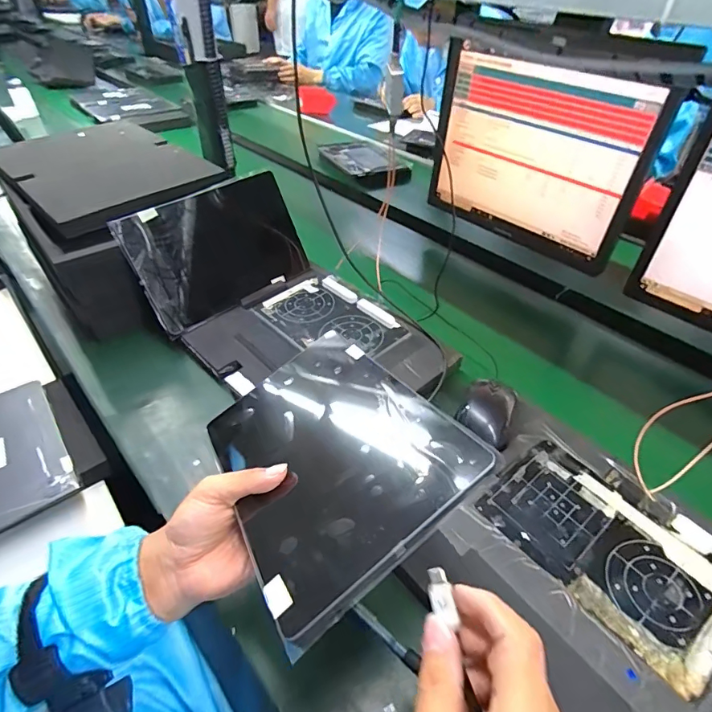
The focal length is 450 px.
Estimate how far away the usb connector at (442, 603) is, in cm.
25.1
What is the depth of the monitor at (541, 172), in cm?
77.4
